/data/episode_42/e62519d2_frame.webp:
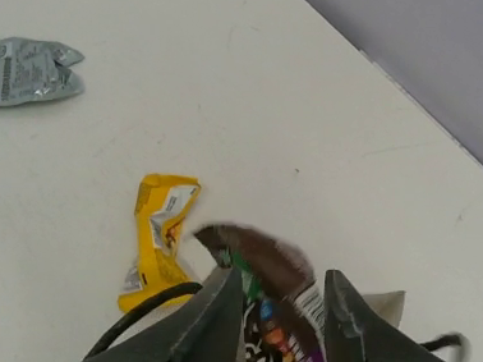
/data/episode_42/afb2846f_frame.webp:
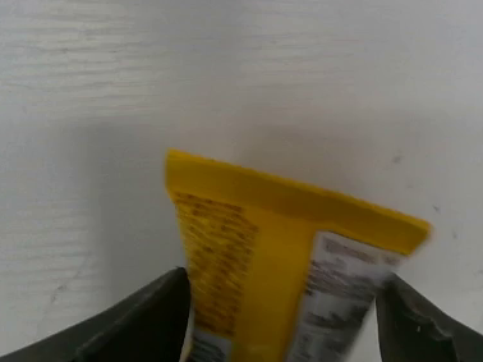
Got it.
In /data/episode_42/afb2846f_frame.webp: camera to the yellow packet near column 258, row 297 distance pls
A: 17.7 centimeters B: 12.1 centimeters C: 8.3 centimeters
B
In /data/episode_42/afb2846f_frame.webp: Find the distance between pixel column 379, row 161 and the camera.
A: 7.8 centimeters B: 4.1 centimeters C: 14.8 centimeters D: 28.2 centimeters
C
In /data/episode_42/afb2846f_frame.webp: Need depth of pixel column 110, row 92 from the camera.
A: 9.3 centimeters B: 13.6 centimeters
B
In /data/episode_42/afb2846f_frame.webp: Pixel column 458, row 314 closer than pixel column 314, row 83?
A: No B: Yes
A
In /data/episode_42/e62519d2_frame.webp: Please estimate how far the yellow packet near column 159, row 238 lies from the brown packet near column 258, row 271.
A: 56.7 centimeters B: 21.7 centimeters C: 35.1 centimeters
B
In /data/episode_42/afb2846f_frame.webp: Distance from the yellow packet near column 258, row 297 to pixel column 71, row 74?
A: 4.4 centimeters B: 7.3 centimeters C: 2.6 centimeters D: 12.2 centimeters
B
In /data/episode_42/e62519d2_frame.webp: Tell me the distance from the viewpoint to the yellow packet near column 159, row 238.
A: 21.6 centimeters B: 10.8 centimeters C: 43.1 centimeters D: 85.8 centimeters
C
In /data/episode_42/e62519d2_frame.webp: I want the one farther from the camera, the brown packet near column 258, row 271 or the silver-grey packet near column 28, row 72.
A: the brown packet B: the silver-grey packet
B
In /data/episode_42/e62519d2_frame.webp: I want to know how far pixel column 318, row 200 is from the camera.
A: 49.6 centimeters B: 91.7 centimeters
A
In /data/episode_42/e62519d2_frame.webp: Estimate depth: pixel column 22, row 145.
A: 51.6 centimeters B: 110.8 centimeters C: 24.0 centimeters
A
